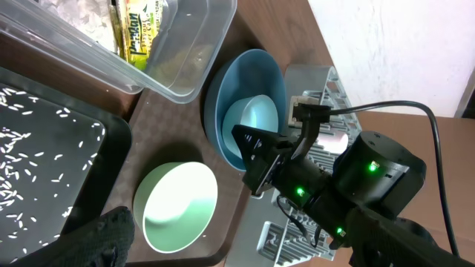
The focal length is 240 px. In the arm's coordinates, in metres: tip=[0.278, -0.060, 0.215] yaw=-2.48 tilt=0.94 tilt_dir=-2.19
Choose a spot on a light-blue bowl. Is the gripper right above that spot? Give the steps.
Light-blue bowl: at (248, 78)
Going straight down, the gripper lands at: (52, 136)
Gap right in the image ≈ 0.298 m
Gap up in the image ≈ 0.056 m
Image right, in the arm's axes = (cos(yaw), sin(yaw)) = (cos(-2.48), sin(-2.48)) = (-0.789, -0.614)
Image up, in the arm's axes = (-sin(yaw), cos(yaw)) = (0.614, -0.789)
Move = gap right × image right + gap up × image up = 0.298 × (-0.789, -0.614) + 0.056 × (0.614, -0.789) = (-0.201, -0.227) m
Goal = tip + move = (0.278, -0.060) + (-0.201, -0.227) = (0.077, -0.287) m
Distance to move = √((-0.201)² + (-0.227)²) = 0.303 m
Lined up (within 0.02 m)? 0.303 ≥ 0.02, so no
